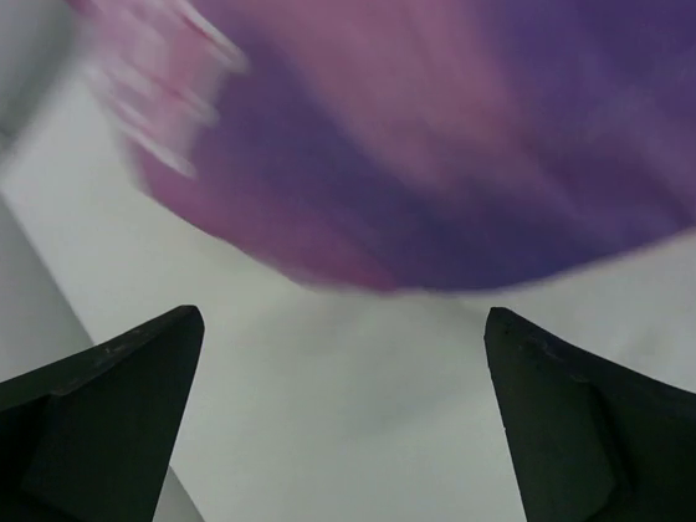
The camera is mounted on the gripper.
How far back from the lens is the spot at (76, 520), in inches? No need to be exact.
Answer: 3in
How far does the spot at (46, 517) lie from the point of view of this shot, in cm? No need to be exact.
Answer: 8cm
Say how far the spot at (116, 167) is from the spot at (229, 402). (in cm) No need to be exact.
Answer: 23cm
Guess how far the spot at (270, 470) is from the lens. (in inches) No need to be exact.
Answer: 16in
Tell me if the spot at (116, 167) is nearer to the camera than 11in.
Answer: no
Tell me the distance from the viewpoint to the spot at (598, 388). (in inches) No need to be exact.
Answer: 3in
